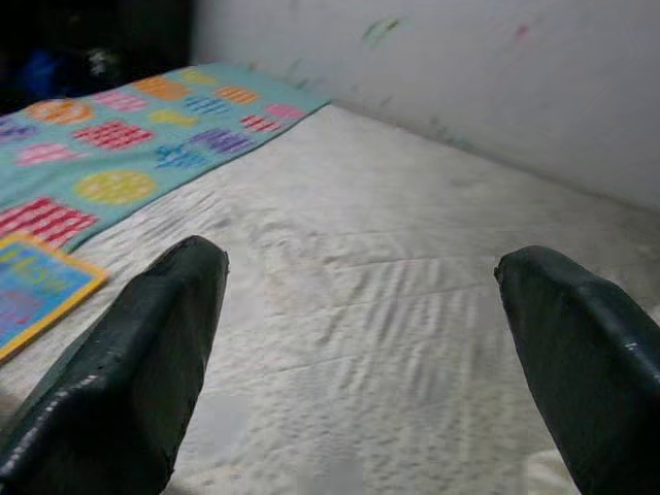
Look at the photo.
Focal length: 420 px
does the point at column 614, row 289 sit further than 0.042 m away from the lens yes
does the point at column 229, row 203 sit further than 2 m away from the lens no
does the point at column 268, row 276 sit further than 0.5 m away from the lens yes
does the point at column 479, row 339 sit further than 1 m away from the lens no
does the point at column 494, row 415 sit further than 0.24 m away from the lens yes
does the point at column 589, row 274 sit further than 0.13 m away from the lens no
